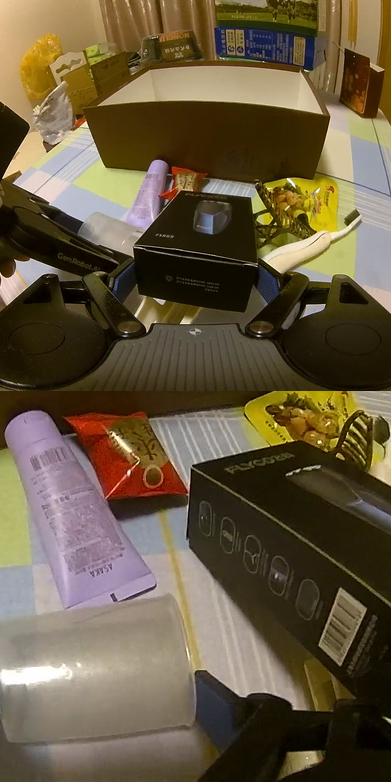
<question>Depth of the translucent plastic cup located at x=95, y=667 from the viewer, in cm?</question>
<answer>13.0 cm</answer>
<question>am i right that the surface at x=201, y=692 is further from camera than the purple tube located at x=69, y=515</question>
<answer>no</answer>
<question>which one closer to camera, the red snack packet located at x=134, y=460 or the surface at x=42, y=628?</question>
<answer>the surface at x=42, y=628</answer>
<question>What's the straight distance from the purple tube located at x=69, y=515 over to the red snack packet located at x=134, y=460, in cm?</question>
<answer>4.5 cm</answer>
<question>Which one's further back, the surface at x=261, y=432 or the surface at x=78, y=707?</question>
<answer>the surface at x=261, y=432</answer>
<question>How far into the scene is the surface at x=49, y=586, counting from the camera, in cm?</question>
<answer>18.1 cm</answer>
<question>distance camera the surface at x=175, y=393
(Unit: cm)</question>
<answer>23.5 cm</answer>
